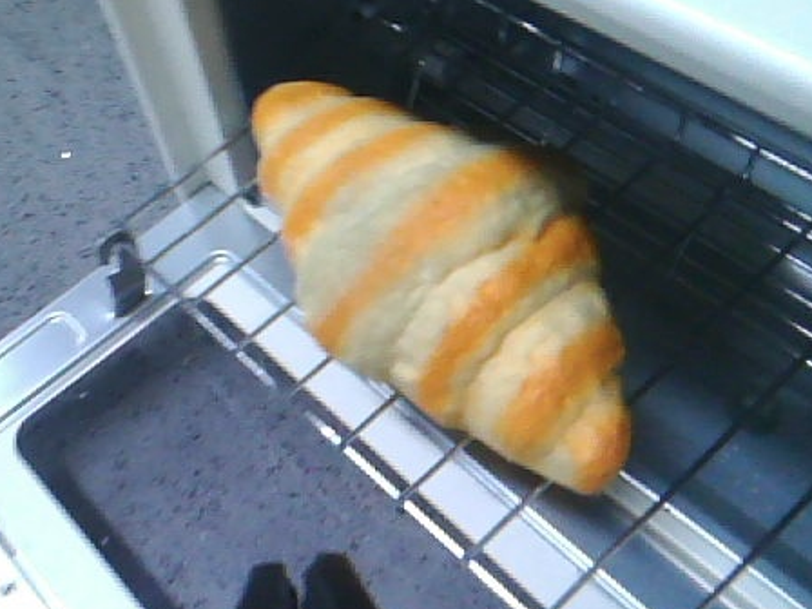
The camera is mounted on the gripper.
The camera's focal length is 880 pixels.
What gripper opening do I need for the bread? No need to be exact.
7 centimeters
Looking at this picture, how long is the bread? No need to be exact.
12 centimeters
